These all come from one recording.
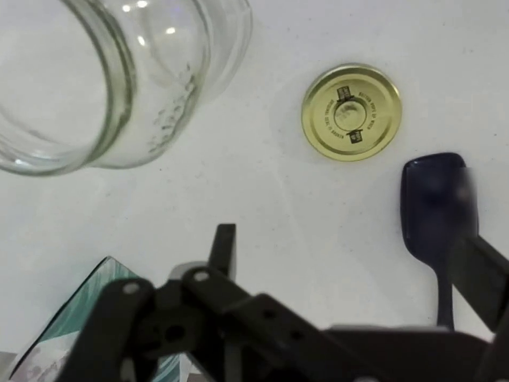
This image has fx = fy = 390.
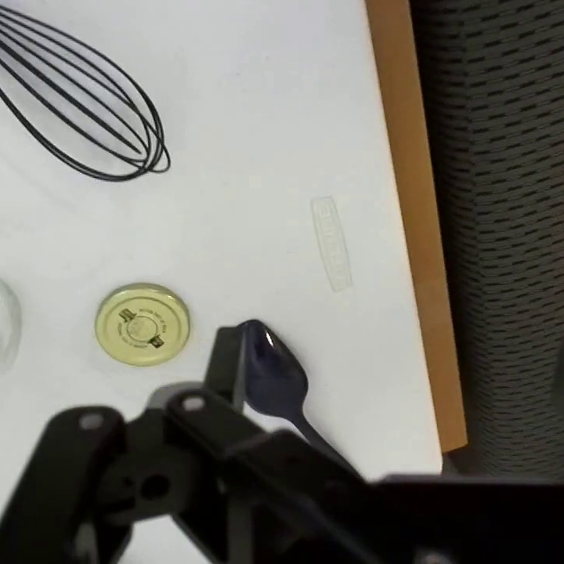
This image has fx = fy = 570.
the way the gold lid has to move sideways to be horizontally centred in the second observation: right.
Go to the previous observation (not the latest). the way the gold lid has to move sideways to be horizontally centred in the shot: left.
